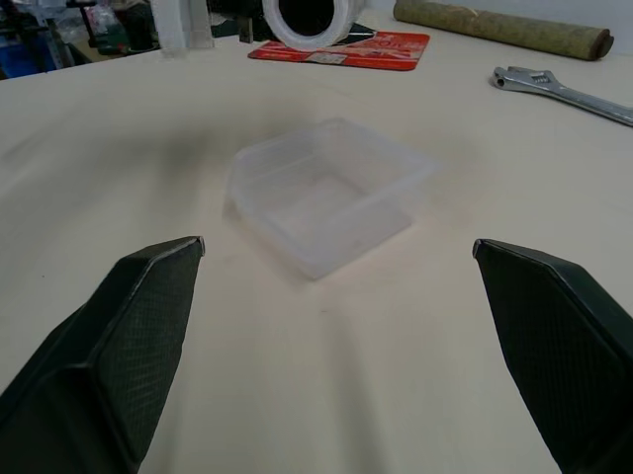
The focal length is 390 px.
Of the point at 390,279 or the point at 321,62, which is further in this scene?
the point at 321,62

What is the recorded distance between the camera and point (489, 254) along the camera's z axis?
96mm

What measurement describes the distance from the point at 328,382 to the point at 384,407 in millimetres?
27

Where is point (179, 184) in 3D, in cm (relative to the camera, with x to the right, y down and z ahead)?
(-11.1, -4.3, 32.0)

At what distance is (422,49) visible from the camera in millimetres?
619

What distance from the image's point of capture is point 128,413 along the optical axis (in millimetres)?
62

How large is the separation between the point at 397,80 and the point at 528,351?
0.496 m

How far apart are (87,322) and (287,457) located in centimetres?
12.4

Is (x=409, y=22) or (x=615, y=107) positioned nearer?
(x=615, y=107)

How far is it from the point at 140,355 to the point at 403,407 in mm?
135

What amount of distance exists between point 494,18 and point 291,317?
2.211 ft

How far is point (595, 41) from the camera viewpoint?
21.64 inches

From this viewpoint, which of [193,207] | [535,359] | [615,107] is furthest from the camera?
[615,107]

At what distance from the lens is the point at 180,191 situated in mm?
312

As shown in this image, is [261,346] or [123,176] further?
[123,176]

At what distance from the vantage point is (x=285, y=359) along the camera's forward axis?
0.629 ft

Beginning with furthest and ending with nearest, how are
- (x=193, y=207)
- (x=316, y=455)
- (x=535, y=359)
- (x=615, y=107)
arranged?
(x=615, y=107) → (x=193, y=207) → (x=316, y=455) → (x=535, y=359)

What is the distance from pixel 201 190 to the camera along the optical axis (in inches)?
12.28

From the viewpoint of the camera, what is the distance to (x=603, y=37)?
54.7 cm

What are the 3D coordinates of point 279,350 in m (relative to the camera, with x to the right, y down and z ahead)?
(-0.018, 0.057, 0.197)

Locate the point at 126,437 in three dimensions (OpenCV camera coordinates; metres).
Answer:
(-0.030, 0.032, 0.061)

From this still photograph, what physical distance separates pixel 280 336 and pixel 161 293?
0.135 m

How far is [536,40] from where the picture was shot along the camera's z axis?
23.79 inches
